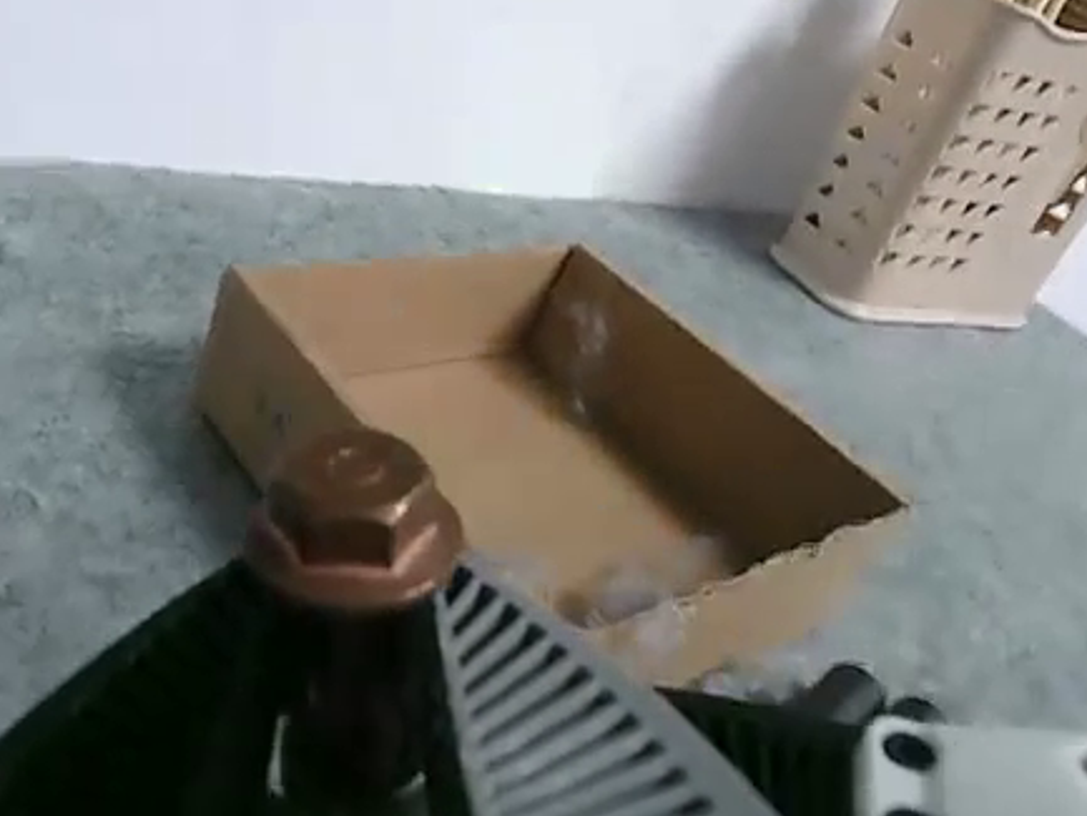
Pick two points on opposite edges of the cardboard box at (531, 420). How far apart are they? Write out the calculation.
Actual size ≈ 21.8 cm
Endpoints: (232, 267), (848, 583)
Size in the image = sqrt((848 - 232)^2 + (583 - 267)^2) = 692 px
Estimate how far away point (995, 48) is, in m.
0.53
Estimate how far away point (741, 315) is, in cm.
59.0
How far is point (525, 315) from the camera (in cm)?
45.1
